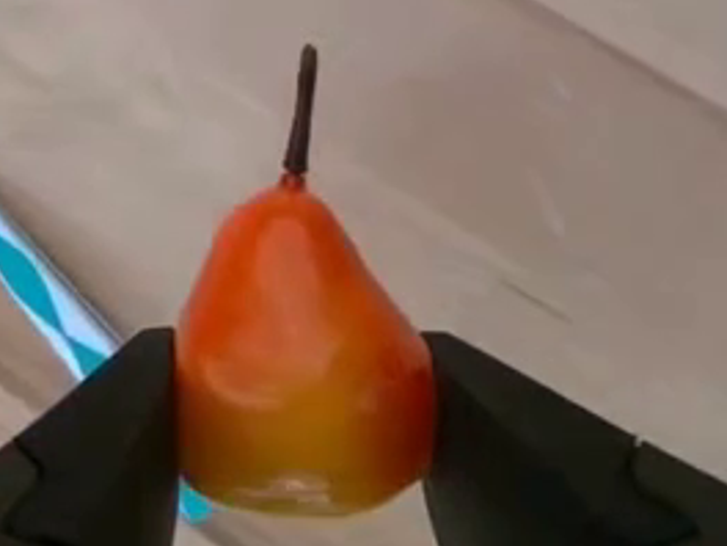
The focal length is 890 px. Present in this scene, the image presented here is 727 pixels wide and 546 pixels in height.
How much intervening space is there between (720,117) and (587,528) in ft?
0.434

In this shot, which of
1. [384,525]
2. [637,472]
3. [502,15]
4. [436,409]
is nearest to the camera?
[637,472]

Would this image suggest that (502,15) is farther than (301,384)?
Yes

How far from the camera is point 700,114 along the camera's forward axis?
0.182 meters

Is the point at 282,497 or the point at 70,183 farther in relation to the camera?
the point at 70,183

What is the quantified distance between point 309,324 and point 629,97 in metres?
0.114

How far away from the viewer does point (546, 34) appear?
182 mm

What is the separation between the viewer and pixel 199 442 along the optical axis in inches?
3.62

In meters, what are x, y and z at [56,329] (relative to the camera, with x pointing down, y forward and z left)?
(0.013, 0.192, 0.069)

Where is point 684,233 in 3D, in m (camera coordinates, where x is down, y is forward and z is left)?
(-0.008, 0.186, -0.061)

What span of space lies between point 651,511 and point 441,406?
31 mm

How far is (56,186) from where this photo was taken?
0.197 meters

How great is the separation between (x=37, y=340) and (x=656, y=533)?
0.169m

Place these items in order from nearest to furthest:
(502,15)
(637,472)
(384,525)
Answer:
1. (637,472)
2. (502,15)
3. (384,525)

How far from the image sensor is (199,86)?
0.624ft

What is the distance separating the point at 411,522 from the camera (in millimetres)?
202

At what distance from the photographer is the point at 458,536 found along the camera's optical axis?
0.095 meters

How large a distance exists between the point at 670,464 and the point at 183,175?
13.8 cm

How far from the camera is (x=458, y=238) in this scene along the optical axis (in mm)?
190

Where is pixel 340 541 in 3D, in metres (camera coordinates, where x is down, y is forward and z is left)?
(0.060, 0.204, 0.006)

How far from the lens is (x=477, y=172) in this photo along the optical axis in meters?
0.188

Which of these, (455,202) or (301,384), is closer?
(301,384)

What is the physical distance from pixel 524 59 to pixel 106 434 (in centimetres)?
13.3
